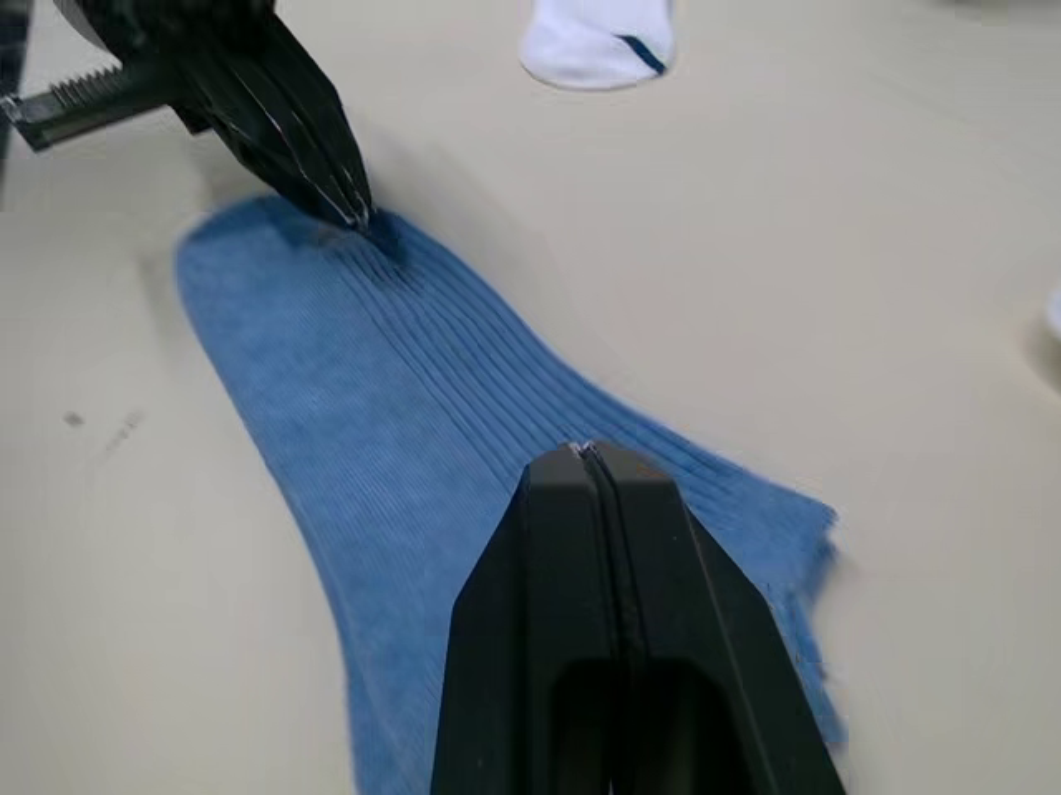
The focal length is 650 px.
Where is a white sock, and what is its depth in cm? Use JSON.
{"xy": [581, 42], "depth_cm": 32.4}
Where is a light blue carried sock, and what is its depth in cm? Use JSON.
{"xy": [395, 396], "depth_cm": 16.9}
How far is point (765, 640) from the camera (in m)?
0.06
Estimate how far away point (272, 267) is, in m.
0.21
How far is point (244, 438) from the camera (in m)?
0.17
